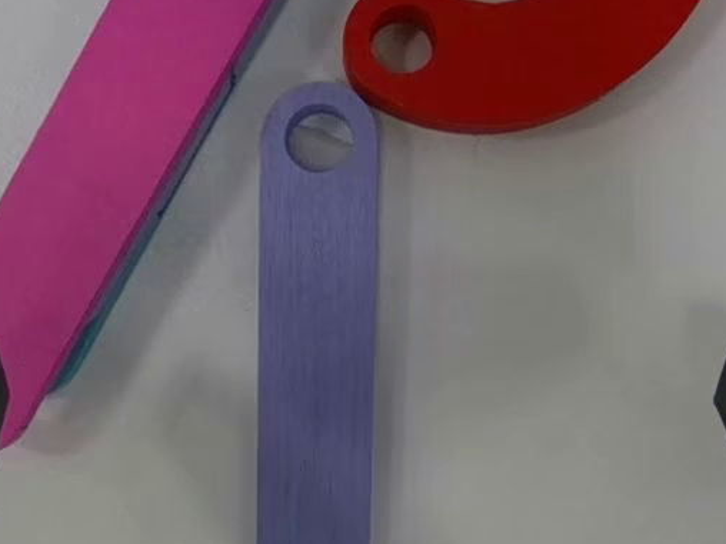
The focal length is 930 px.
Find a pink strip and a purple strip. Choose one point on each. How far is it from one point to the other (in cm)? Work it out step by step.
Pink strip: at (130, 143), depth ≈ 13.7 cm
Purple strip: at (313, 371), depth ≈ 14.6 cm
Offset in the image plane ≈ 4.3 cm
Depth offset = 14.6 − 13.7 = 0.9 cm
Straight-line distance = √(offset in the image plane² + depth offset²) = √(4.3² + 0.9²) = 4.4 cm
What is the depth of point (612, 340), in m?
0.15
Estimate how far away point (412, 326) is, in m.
0.15
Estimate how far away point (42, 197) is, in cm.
13.8
